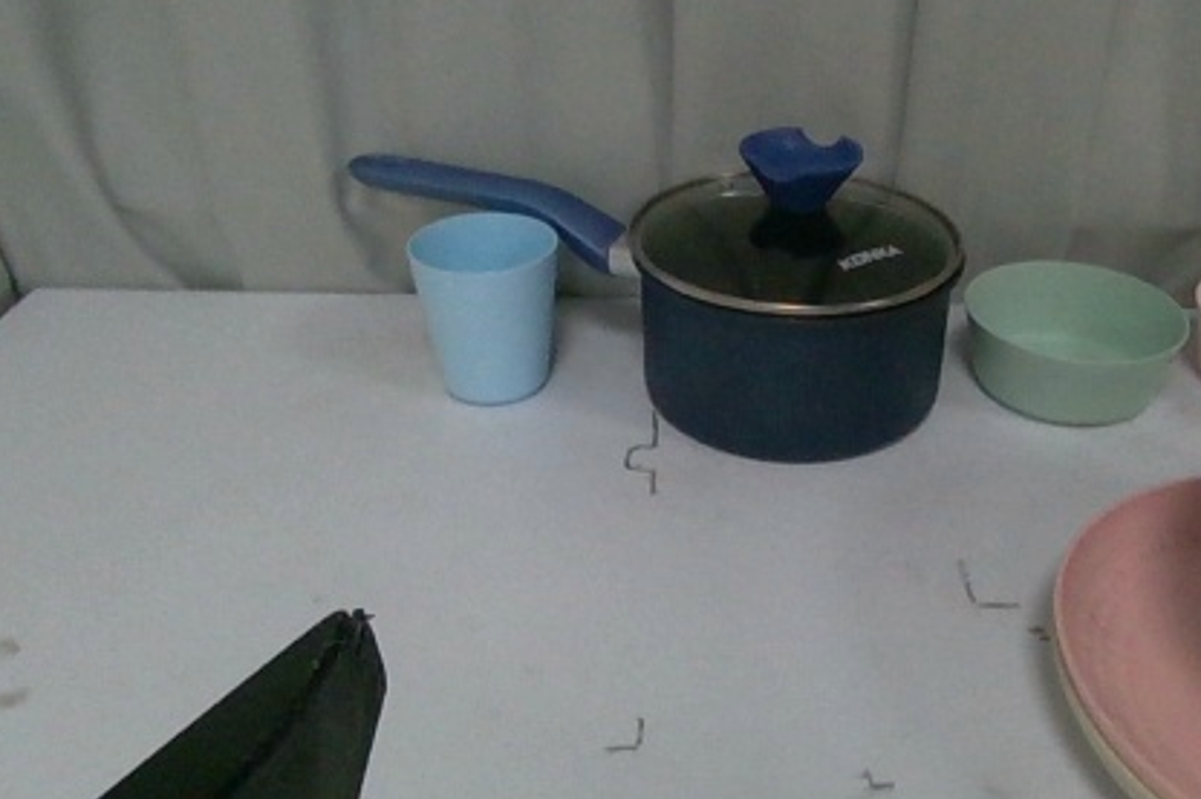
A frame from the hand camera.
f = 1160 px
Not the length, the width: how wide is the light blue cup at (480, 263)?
roughly 6.4 centimeters

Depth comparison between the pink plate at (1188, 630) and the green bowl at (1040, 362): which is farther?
The green bowl is farther.

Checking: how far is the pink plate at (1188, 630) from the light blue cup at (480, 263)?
Around 39.0 centimeters, point to point.

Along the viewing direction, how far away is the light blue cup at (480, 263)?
That's 62.0 centimeters.

